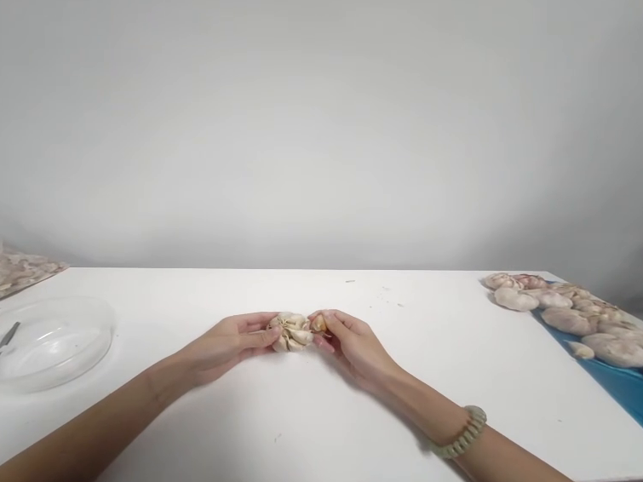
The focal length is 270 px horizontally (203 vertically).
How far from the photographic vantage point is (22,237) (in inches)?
18.55

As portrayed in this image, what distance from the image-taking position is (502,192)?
107.4 centimetres

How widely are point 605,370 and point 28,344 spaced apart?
0.762 metres

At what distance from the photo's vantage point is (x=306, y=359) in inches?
13.50

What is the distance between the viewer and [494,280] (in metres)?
0.578

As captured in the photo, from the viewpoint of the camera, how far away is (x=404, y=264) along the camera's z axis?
86.7cm

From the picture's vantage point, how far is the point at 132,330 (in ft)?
1.089

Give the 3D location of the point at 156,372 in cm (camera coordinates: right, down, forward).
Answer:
(-15.2, 16.3, 22.5)

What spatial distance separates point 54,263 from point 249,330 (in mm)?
423

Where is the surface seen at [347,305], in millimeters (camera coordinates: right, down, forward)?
(42, 146, 464)

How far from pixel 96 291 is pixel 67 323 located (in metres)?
0.082

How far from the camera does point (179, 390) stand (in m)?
0.233

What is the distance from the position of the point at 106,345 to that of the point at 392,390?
340 mm

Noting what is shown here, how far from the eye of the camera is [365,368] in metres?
0.285

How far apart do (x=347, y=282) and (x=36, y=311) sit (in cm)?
50.9

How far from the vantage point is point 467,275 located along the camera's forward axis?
634mm

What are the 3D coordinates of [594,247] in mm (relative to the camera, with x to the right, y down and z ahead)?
(1109, 37, 1299)
